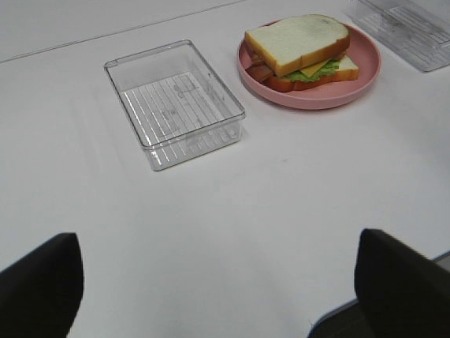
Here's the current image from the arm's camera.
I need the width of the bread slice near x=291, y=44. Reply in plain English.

The bread slice near x=291, y=44: about 13.7 centimetres.

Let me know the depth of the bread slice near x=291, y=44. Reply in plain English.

It's roughly 55.2 centimetres from the lens.

